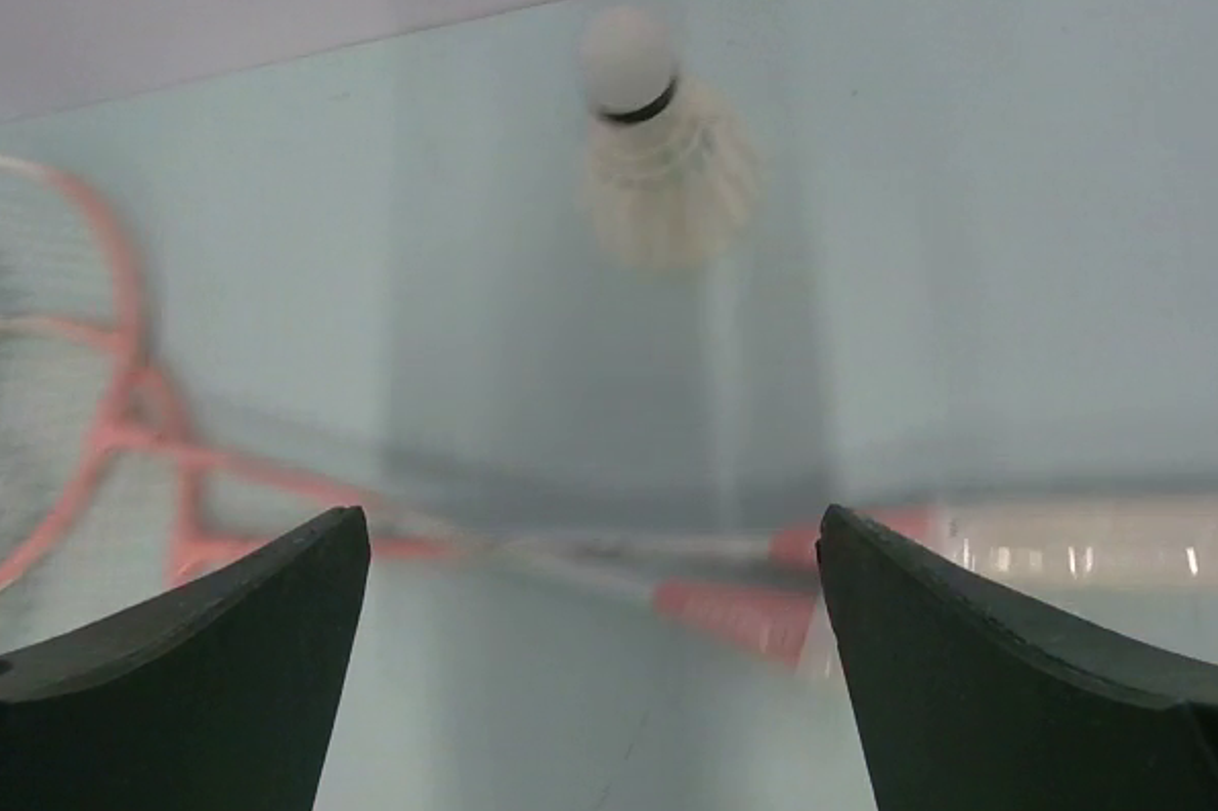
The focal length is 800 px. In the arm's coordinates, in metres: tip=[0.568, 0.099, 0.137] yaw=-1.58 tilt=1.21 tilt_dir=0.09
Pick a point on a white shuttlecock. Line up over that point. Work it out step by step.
White shuttlecock: at (672, 187)
Where the gripper would land: (681, 592)
Offset right in the picture ≈ 0.005 m
Offset up in the picture ≈ 0.128 m
Picture right, in the arm's axes = (cos(yaw), sin(yaw)) = (cos(-1.58), sin(-1.58)) = (-0.009, -1.000)
Picture up, in the arm's axes = (-sin(yaw), cos(yaw)) = (1.000, -0.009)
Move = offset right * picture right + offset up * picture up = 0.005 * (-0.009, -1.000) + 0.128 * (1.000, -0.009) = (0.128, -0.006) m
Goal = tip + move = (0.568, 0.099) + (0.128, -0.006) = (0.696, 0.093) m
Length of the move = sqrt(0.128^2 + (-0.006)^2) = 0.128 m
Lined up before moving (within 0.02 m)? 0.128 >= 0.02, so no
